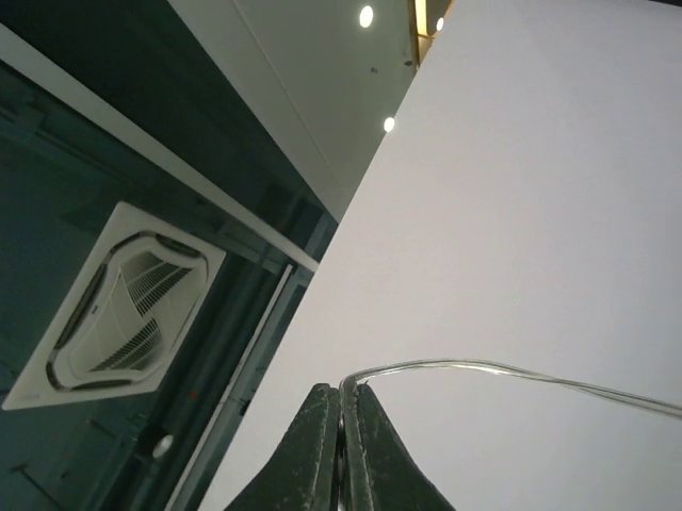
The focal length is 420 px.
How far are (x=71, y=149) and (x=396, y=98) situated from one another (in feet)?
8.122

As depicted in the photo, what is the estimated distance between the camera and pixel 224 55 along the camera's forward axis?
1.709 metres

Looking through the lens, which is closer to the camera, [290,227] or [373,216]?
[373,216]

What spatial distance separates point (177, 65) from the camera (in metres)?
1.951

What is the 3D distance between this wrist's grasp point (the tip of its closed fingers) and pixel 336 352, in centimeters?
61.0

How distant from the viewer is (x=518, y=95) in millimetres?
719

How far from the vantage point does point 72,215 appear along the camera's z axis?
180.6 cm

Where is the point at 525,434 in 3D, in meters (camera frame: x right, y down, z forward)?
(0.271, 0.262, 0.616)

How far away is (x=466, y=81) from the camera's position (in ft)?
2.440

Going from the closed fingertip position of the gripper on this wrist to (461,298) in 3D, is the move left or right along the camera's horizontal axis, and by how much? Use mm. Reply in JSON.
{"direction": "right", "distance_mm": 190}

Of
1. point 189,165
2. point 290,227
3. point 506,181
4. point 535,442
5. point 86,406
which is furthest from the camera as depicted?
point 290,227

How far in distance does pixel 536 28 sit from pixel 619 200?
0.342m

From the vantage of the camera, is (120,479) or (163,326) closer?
(163,326)

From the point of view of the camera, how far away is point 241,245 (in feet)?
9.979

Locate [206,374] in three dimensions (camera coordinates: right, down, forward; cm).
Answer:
(-113.2, 96.0, 345.6)

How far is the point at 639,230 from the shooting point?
0.638 m

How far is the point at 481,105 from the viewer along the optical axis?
0.729m

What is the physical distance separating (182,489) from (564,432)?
3.418 metres

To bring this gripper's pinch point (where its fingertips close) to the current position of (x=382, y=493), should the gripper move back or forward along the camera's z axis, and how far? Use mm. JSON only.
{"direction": "back", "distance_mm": 44}

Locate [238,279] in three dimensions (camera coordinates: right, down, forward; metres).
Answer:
(-0.810, 0.164, 3.246)

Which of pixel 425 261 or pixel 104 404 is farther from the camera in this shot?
pixel 104 404

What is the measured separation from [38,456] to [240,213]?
1.963 meters

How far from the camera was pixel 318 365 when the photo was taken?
69.5 centimetres

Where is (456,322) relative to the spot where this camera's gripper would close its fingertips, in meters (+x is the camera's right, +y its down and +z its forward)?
(0.180, 0.068, 0.571)

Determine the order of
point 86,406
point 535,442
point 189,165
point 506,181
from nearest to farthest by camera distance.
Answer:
point 535,442 < point 506,181 < point 189,165 < point 86,406

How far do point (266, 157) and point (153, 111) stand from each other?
2.596 ft

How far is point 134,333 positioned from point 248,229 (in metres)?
0.832
